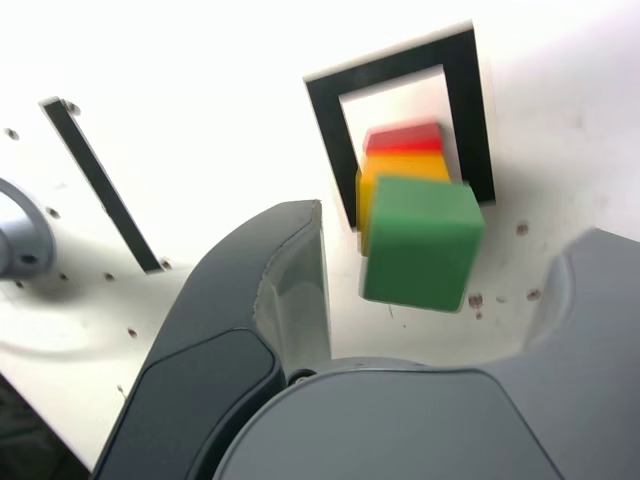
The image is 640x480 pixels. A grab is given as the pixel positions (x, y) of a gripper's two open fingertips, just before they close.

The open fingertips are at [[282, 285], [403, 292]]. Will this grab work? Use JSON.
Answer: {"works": false, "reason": "slips"}

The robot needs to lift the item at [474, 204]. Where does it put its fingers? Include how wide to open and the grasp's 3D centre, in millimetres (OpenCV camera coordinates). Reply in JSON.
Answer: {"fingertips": [[347, 220], [490, 233]], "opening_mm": 61, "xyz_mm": [44, -6, 170]}

